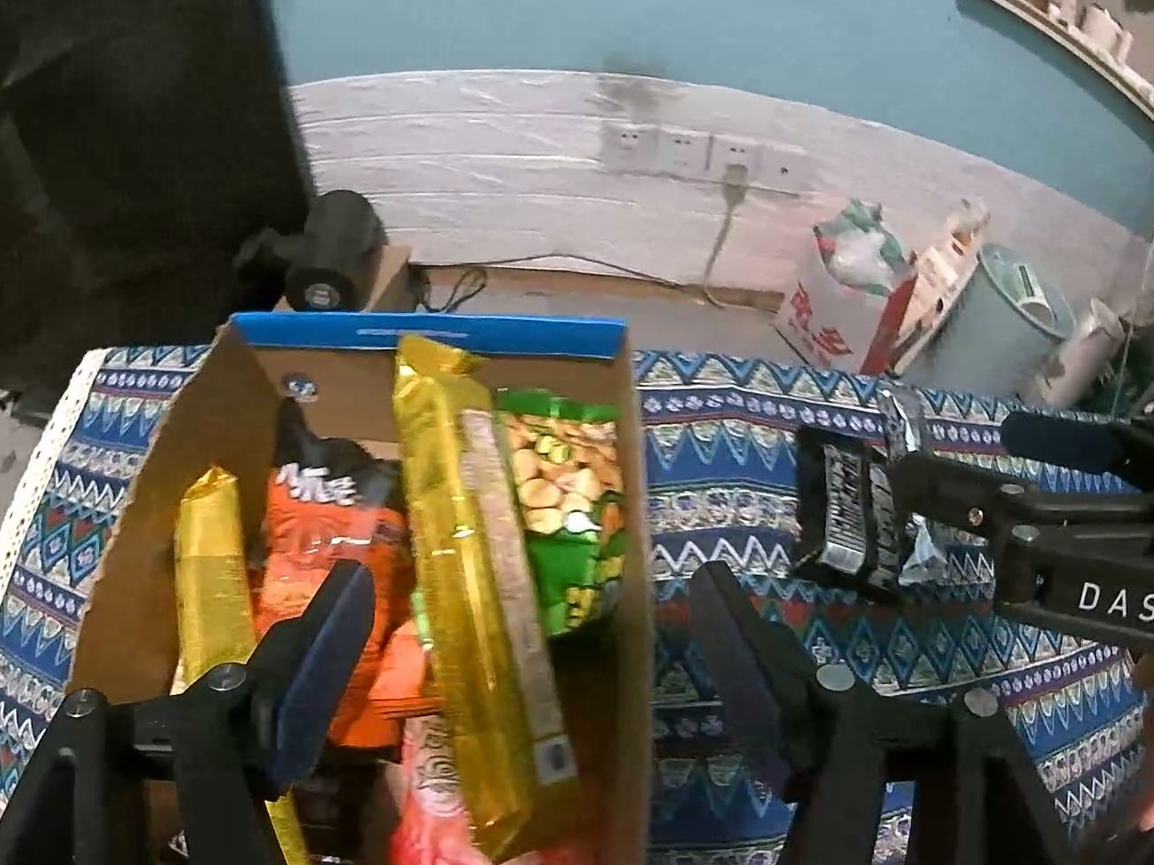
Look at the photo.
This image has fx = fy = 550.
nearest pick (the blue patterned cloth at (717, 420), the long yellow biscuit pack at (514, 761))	the long yellow biscuit pack
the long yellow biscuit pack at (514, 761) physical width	0.042m
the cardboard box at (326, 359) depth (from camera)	0.300m
